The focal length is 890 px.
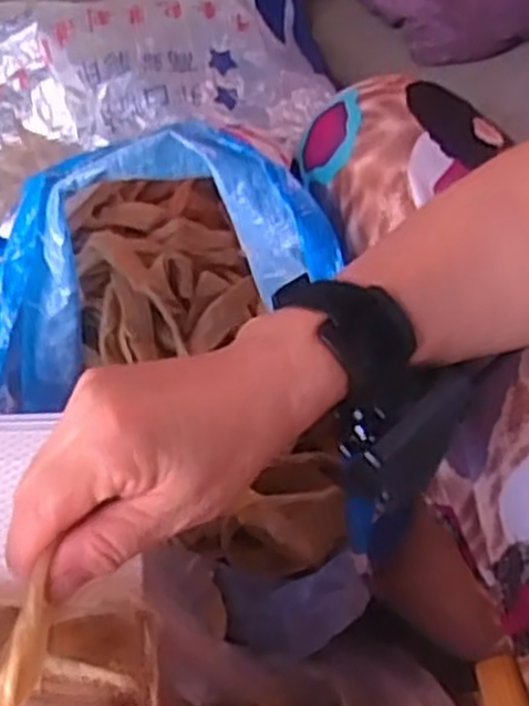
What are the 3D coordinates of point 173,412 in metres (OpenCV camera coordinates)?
(-0.033, 0.021, 0.314)

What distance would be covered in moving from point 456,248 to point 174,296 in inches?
15.40

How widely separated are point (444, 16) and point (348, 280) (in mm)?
801

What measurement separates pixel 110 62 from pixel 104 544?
714 mm

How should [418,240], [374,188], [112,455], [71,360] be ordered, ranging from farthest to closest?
[71,360] → [374,188] → [418,240] → [112,455]

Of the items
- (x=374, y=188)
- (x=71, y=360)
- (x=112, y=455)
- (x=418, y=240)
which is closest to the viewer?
(x=112, y=455)

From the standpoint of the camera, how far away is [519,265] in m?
0.38

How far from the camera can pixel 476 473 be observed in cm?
46.4

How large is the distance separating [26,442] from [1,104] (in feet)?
2.16

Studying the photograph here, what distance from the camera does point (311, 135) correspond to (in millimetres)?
472

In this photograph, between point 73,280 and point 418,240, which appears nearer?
point 418,240

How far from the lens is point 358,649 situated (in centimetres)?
63.0

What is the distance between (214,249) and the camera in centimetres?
74.4

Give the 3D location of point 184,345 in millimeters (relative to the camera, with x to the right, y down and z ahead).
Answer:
(-67, -6, 736)

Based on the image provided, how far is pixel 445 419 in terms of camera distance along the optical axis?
38.7cm

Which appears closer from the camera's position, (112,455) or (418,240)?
(112,455)

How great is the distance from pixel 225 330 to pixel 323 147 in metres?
0.28

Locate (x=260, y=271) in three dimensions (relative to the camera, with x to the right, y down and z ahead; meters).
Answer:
(-0.003, -0.044, 0.488)

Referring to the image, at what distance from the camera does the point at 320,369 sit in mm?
347

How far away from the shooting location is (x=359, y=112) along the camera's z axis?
0.46 m

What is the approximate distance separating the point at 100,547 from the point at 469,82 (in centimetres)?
91.9

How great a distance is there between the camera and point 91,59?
0.93 m
